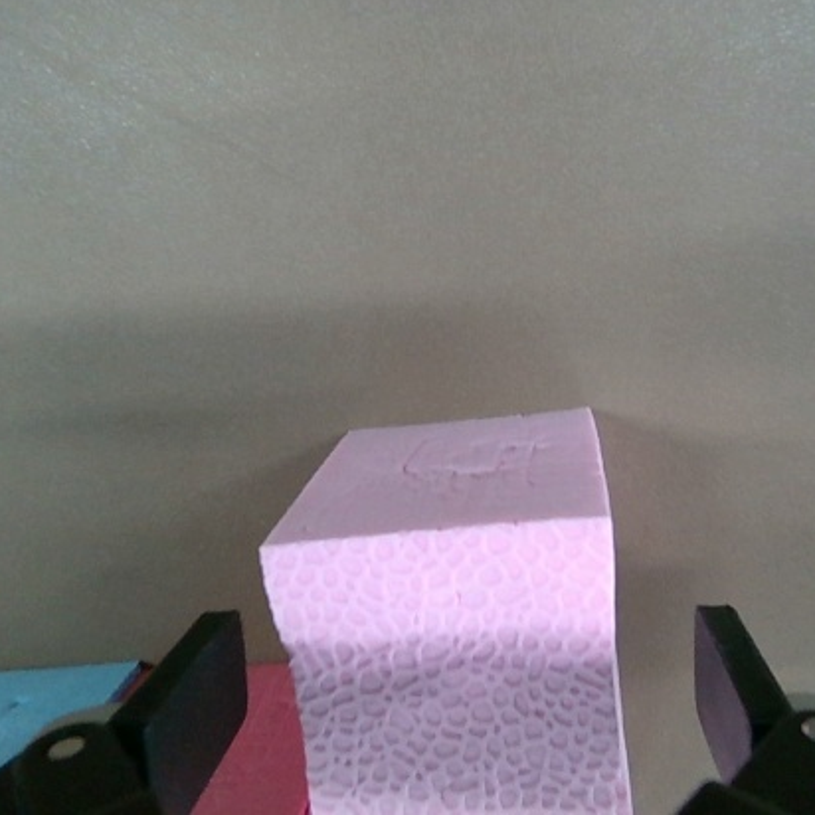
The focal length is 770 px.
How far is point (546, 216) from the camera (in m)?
0.176
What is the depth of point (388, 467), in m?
0.158
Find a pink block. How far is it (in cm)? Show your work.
Position in the image: (440, 566)
Edge pixels: (280, 633), (612, 611)
Span in the image = √((612 - 280)² + (633 - 611)²) = 333 px
Physical span ≈ 5.6 cm
Depth = focal length × physical span / span in the image = 770 × 5.6 / 333 = 12.9 cm
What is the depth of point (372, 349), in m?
0.184
